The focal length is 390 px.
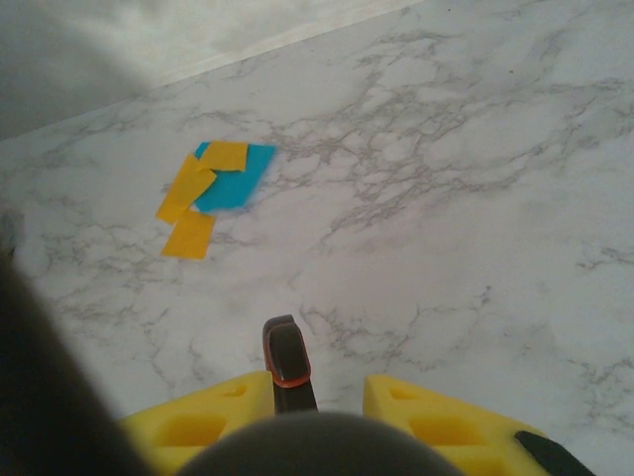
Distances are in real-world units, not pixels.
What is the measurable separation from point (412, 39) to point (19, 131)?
53.1 cm

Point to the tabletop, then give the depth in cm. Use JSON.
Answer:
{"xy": [475, 198], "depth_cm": 32.2}

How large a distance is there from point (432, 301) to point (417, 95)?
0.691 ft

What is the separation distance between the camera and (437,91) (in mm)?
381

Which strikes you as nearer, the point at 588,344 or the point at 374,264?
the point at 588,344

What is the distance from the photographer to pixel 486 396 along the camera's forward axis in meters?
0.259

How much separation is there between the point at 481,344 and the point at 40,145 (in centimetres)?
57.8

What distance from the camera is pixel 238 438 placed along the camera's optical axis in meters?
0.063

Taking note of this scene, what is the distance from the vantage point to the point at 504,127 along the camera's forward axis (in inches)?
13.56

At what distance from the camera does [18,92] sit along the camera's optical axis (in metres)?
0.480

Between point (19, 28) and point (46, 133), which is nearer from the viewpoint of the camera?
point (19, 28)

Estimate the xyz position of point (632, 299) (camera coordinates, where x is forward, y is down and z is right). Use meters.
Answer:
(0.261, 0.040, 0.214)

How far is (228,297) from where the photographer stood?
0.343m

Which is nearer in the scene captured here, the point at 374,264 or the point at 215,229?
the point at 374,264

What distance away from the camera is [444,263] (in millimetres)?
306

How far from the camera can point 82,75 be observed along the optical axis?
1.542 feet

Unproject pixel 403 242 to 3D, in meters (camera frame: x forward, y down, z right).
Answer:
(0.322, 0.001, 0.072)

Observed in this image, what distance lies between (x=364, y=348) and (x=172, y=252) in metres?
0.208
